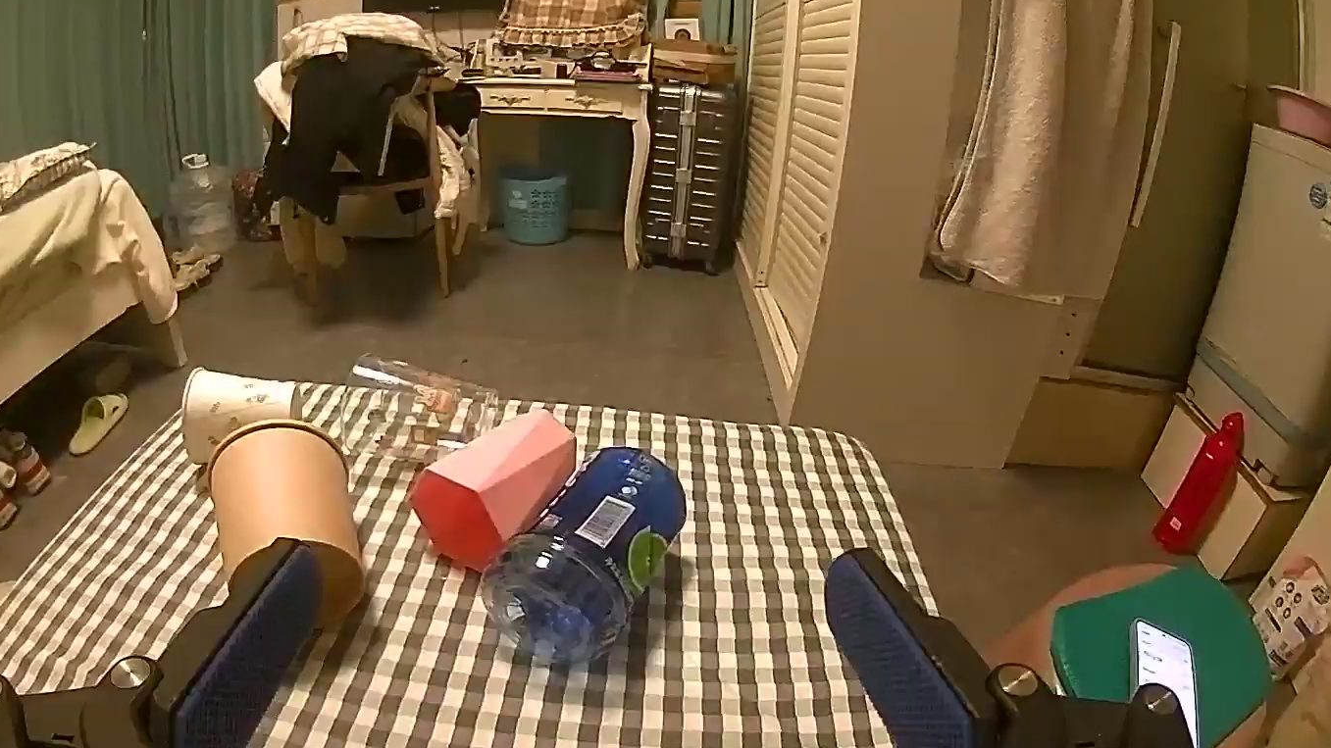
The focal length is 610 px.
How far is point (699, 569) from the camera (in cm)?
33.7
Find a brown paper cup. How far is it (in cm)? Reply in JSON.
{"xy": [280, 476], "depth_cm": 28.2}
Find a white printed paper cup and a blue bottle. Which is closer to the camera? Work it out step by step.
White printed paper cup: at (220, 401), depth ~ 37.1 cm
Blue bottle: at (563, 587), depth ~ 26.0 cm
Compare the depths: 26.0 < 37.1
Answer: blue bottle
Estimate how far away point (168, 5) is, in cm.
240.5
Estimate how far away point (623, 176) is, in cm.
248.1
